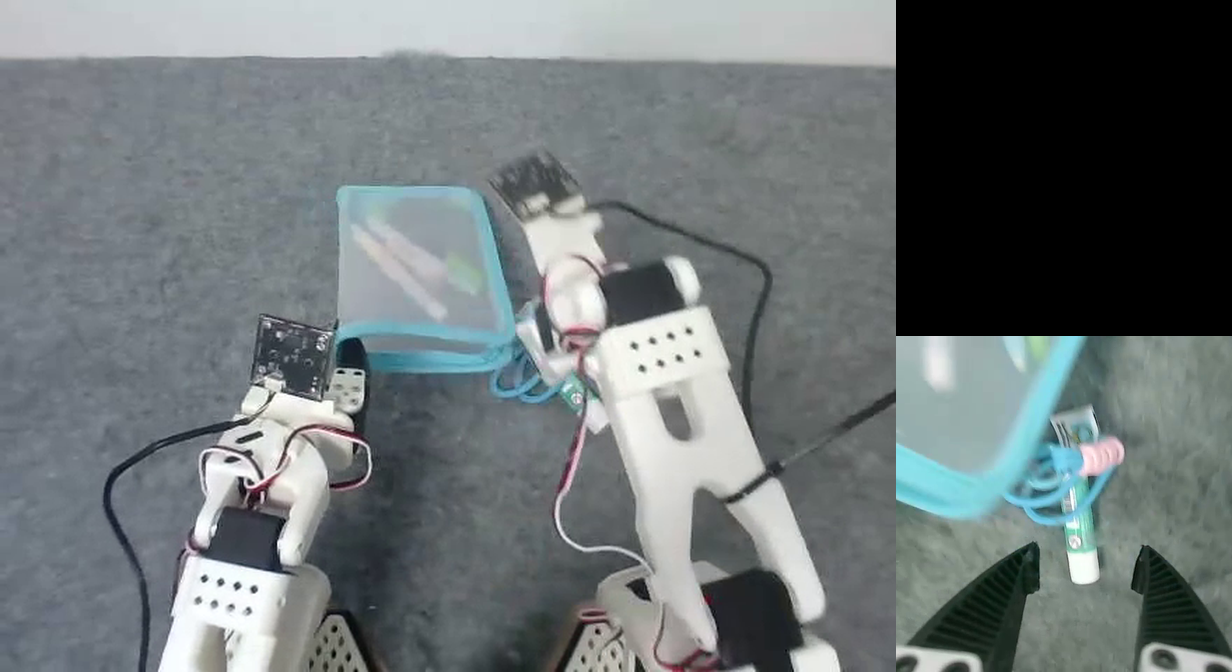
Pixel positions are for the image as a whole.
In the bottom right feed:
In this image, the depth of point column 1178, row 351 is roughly 8 in.
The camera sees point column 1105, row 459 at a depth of 7 in.
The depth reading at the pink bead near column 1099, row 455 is 7 in.
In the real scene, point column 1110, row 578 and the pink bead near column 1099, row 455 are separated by 4 in, point to point.
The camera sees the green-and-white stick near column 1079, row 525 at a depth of 8 in.
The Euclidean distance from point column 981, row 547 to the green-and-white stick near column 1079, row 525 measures 3 in.
